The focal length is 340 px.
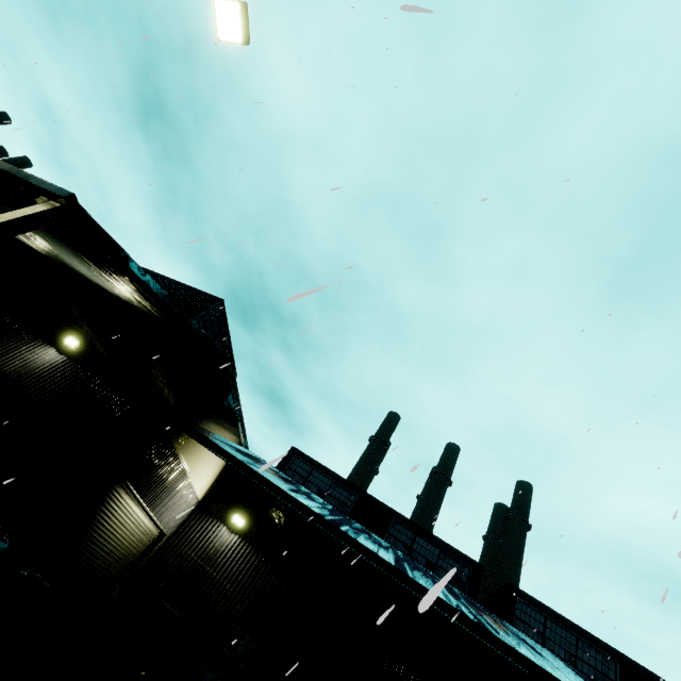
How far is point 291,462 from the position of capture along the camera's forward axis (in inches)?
728

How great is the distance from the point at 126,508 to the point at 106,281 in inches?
269

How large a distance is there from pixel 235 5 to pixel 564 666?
58.6 ft

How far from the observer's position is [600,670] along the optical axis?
13508mm

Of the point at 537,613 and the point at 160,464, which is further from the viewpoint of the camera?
the point at 537,613

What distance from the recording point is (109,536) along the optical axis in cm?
1016

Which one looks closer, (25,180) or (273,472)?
(25,180)

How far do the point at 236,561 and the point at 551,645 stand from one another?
13.3 meters

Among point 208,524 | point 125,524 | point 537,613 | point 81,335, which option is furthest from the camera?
point 537,613

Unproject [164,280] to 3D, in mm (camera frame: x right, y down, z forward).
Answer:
(-7770, -2653, 15023)

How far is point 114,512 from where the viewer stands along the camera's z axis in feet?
32.5

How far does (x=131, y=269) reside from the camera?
6.98 meters

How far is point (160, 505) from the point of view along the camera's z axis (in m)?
11.4

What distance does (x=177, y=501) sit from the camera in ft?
40.2

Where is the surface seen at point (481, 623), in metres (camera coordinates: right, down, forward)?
(3.04, 6.10, 7.35)

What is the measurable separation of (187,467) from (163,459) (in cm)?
158

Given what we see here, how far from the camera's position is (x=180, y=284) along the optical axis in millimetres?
14906

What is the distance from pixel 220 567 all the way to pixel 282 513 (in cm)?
273

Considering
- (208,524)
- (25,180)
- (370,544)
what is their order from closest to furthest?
(25,180) < (370,544) < (208,524)

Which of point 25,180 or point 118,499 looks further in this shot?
point 118,499

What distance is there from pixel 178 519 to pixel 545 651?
12.8 metres

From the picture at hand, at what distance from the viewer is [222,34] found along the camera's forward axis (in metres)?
7.09

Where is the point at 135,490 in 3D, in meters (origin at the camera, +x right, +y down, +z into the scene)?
(-6.03, 4.40, 10.03)
